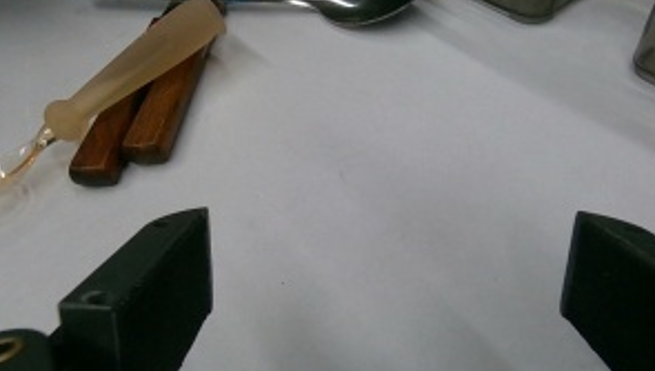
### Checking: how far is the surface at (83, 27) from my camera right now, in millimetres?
It's 256 mm away.

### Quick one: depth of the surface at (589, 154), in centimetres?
Somewhere near 16 cm.

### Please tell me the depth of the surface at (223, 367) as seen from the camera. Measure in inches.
I'd estimate 5 in.

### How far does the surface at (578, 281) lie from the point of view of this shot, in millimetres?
The camera is 86 mm from the surface at (578, 281).

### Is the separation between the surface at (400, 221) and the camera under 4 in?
no

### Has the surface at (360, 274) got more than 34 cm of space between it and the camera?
no

